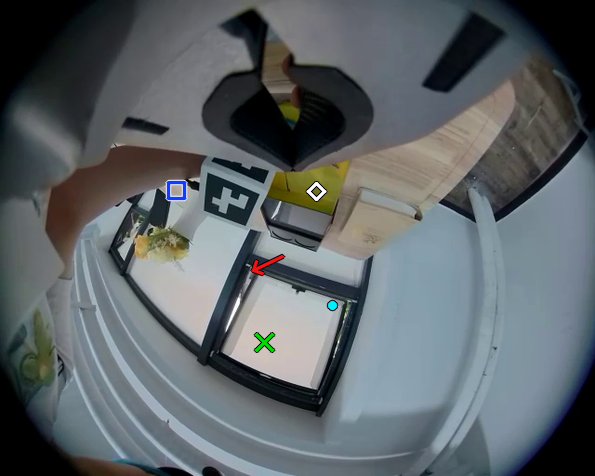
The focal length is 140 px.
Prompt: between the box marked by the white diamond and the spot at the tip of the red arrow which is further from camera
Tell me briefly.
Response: The spot at the tip of the red arrow is further.

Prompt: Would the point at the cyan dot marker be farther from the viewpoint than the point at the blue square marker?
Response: Yes.

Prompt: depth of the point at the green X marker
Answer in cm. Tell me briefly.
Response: Estimated at 94.7 cm.

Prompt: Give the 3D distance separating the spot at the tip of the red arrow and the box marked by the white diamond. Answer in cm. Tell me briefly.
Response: About 96.0 cm, straight-line.

